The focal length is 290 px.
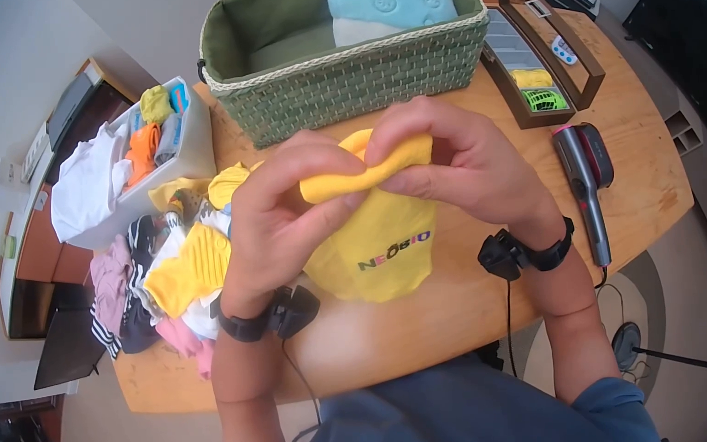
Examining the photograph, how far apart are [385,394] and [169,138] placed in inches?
19.10

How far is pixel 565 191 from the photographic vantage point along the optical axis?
0.397m

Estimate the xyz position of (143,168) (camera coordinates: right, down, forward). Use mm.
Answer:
(-328, -90, 352)

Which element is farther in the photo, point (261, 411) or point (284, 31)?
point (284, 31)

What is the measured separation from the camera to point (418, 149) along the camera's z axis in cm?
15.3

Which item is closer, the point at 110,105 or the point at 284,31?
the point at 284,31

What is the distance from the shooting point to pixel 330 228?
17.0cm

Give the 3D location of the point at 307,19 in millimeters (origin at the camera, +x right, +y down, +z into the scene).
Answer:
(-95, -431, 487)

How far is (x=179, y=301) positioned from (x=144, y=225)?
0.171 metres

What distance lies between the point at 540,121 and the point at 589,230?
20.4 centimetres

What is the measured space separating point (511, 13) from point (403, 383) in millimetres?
757

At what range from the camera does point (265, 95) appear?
33.6cm

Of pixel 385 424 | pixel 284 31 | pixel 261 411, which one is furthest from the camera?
pixel 284 31

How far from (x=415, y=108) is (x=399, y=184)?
0.048 metres

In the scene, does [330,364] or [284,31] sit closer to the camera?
[330,364]

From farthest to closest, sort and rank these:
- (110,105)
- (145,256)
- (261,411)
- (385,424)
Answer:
(110,105)
(145,256)
(261,411)
(385,424)

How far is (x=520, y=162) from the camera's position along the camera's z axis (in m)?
0.158

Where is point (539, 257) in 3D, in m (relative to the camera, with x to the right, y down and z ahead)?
(0.176, 0.031, 0.226)

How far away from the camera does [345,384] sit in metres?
0.377

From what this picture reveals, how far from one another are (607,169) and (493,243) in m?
0.334

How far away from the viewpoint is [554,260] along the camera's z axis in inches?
8.58

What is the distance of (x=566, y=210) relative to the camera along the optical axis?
0.397 m

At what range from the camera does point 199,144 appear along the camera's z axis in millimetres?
416
